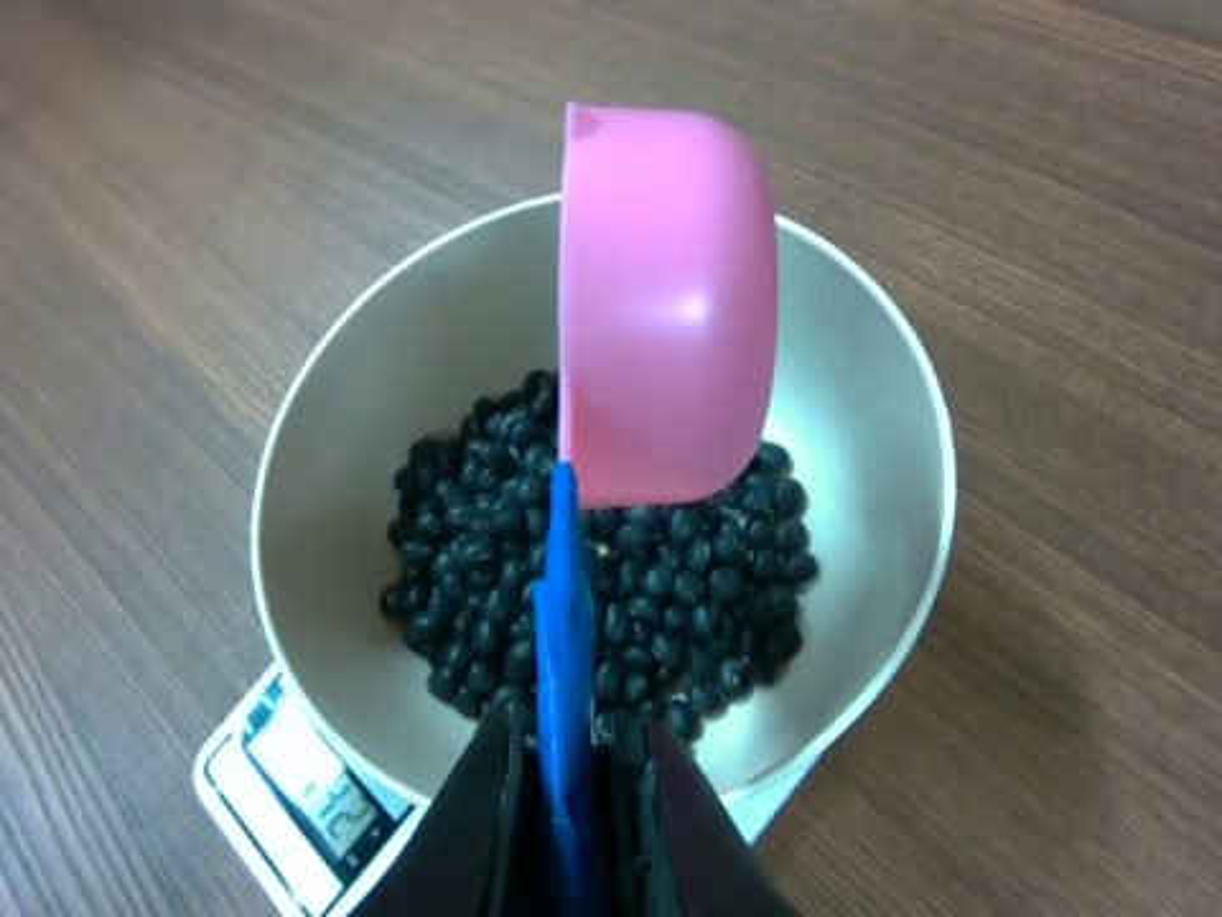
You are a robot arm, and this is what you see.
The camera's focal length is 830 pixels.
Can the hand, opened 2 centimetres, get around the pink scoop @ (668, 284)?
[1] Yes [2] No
2
